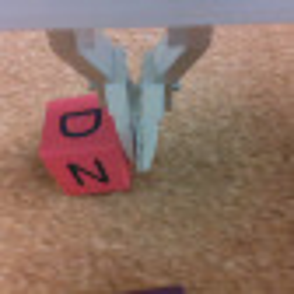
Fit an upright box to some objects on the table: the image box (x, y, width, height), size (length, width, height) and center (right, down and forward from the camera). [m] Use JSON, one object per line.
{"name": "red letter cube", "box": [38, 94, 92, 102], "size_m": [0.037, 0.030, 0.044], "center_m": [-0.028, 0.001, 0.183]}

